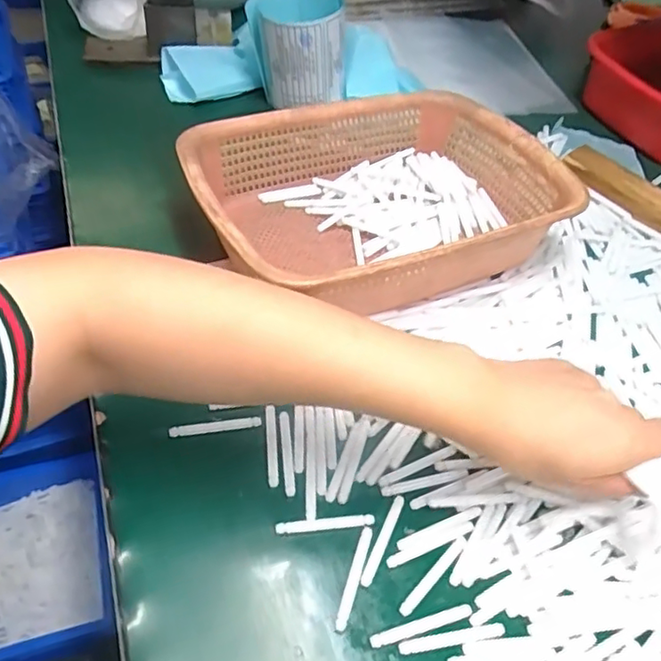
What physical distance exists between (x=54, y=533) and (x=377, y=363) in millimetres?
924

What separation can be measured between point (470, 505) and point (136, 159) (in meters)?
0.53

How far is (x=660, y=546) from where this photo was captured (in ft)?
1.16

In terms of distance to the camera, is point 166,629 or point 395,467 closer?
point 166,629

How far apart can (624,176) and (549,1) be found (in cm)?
36.1

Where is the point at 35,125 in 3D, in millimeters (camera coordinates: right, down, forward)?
(-477, -332, 966)

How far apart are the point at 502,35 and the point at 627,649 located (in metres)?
0.76

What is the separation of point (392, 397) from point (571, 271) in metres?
0.30

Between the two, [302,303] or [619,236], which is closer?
[302,303]

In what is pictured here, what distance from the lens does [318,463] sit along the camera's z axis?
0.38 m

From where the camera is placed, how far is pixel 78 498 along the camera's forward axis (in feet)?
3.42

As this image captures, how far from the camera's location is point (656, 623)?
0.33 meters

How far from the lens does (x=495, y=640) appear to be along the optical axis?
0.32 metres

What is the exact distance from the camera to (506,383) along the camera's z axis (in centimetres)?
29.8

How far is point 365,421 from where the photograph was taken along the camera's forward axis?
15.74 inches

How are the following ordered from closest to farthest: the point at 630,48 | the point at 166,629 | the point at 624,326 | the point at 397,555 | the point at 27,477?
the point at 166,629 < the point at 397,555 < the point at 624,326 < the point at 630,48 < the point at 27,477

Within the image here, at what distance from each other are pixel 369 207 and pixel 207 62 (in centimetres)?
27.8

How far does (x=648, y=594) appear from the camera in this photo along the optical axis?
0.33 metres

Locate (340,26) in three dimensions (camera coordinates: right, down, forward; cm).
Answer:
(1.0, -30.0, 59.0)

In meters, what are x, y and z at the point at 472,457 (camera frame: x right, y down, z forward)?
(0.092, 0.083, 0.389)

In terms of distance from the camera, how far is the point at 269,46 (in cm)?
59.7

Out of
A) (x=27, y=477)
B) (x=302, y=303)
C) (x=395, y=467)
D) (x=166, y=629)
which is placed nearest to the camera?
(x=302, y=303)

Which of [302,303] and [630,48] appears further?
[630,48]
